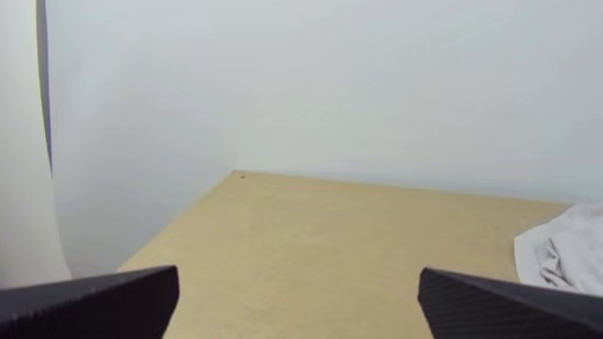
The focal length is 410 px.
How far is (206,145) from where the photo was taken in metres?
0.611

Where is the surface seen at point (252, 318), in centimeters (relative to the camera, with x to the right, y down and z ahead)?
(-3.7, 11.3, 29.6)

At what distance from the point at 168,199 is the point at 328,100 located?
1.024 ft

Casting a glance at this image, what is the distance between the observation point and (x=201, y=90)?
1.921 ft

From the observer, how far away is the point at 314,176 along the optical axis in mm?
592

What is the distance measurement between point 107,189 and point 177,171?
16.0cm

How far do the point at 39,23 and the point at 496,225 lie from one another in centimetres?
81.4

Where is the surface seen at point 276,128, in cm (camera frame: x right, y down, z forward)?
(-3.5, -5.8, 58.1)

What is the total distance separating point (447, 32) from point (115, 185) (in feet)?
1.926

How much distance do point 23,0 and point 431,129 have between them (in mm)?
777

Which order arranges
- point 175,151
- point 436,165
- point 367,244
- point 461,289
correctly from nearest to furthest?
1. point 461,289
2. point 367,244
3. point 436,165
4. point 175,151

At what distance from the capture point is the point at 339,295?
32.6cm

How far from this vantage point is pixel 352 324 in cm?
29.1

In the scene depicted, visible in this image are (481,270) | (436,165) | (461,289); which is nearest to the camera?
(461,289)

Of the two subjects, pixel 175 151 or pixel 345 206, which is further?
pixel 175 151

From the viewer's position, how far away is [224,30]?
1.809ft

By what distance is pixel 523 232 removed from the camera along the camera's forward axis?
42.5 cm

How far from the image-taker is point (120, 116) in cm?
62.8

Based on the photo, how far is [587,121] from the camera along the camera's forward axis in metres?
0.483

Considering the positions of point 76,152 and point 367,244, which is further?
point 76,152

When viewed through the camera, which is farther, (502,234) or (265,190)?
(265,190)

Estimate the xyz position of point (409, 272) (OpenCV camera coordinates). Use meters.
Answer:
(0.098, 0.094, 0.358)

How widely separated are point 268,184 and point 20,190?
0.608 m
